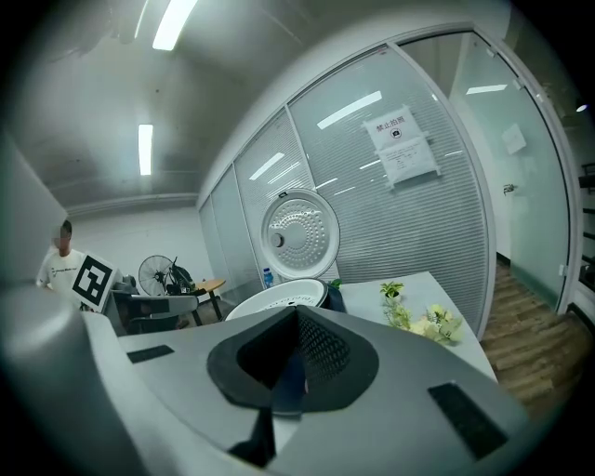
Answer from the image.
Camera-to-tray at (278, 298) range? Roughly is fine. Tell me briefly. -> About 0.37 m.
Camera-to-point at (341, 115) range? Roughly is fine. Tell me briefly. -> About 0.81 m.
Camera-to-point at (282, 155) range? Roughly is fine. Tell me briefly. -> About 1.21 m.
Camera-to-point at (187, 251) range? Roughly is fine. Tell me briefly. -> About 2.76 m.
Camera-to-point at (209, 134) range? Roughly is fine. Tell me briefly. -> About 2.02 m.
